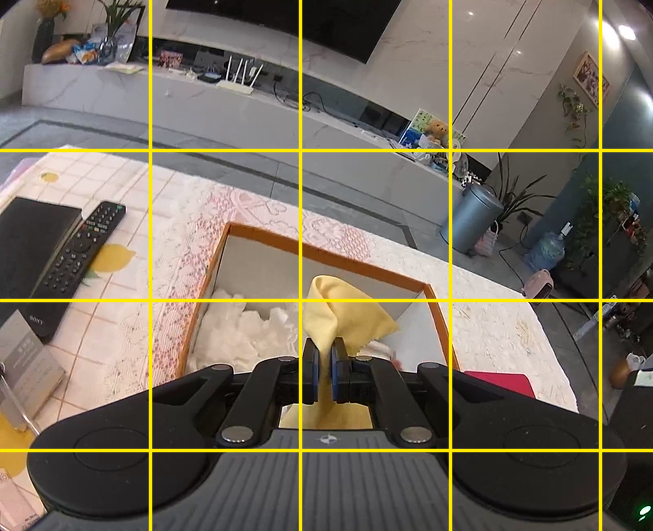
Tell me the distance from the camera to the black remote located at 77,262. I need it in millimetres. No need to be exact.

246 mm

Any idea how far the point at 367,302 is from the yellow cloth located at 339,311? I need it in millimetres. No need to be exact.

17 mm

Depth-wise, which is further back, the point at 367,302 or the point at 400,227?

the point at 400,227

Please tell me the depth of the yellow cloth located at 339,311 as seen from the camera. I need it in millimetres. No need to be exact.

147 mm

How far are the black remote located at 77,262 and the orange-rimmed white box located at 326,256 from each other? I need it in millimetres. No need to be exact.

268 mm

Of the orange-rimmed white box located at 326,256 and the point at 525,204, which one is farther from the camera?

the point at 525,204

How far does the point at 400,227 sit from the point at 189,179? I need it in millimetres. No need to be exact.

1304 mm

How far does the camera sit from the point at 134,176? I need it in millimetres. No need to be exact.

397 mm

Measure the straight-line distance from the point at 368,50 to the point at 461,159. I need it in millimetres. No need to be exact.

927 mm

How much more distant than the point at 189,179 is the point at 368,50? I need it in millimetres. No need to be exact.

815 mm

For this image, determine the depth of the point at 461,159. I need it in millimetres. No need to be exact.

1761 mm

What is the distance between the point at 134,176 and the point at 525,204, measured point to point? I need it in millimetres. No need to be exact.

2576 mm

